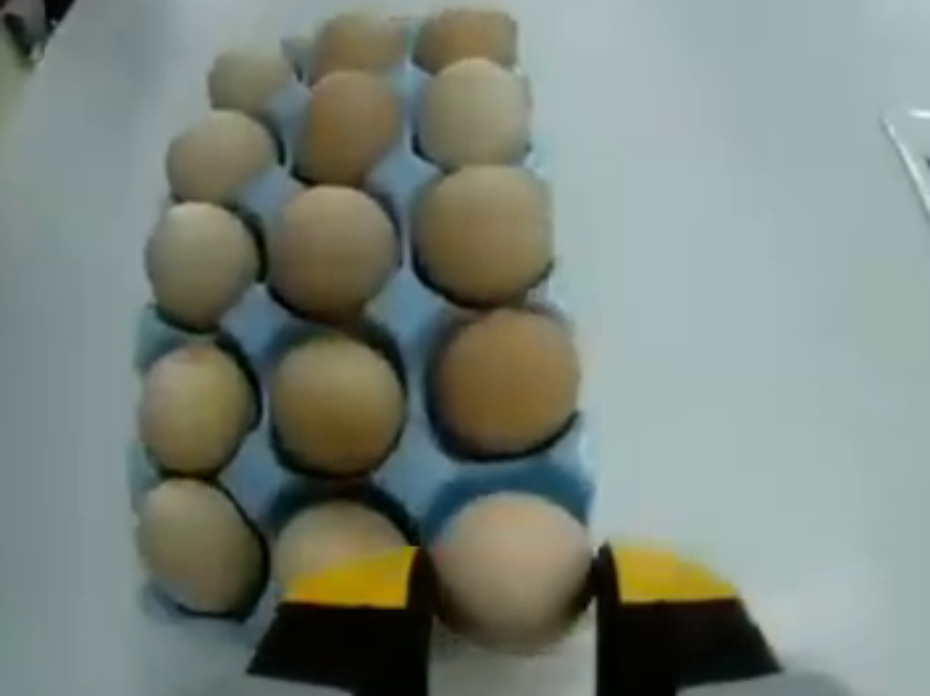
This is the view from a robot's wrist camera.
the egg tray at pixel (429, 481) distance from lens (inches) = 5
